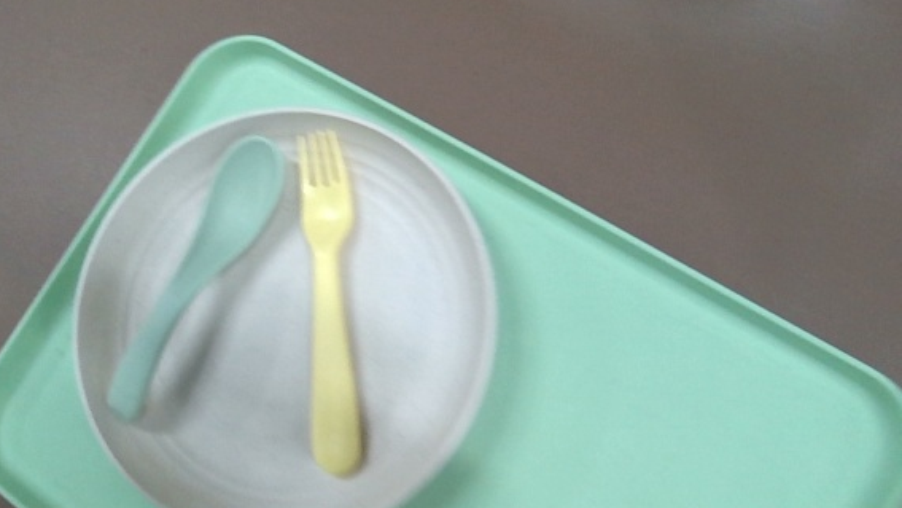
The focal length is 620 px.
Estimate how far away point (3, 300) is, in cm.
33.0
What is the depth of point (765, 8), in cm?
28.7
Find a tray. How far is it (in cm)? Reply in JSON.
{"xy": [649, 465], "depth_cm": 26.3}
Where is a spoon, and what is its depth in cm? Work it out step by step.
Location: (194, 281)
Endpoints: (129, 420), (270, 141)
Apparent size = sqrt((270 - 129)^2 + (420 - 141)^2) = 313 px
Real size: about 14.3 cm
Distance from the camera = focal length * real size / apparent size = 620 * 14.3 / 313 = 28.3 cm
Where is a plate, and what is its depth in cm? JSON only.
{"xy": [411, 336], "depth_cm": 28.4}
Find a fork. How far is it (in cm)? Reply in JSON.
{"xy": [333, 320], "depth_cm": 28.3}
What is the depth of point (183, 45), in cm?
33.7
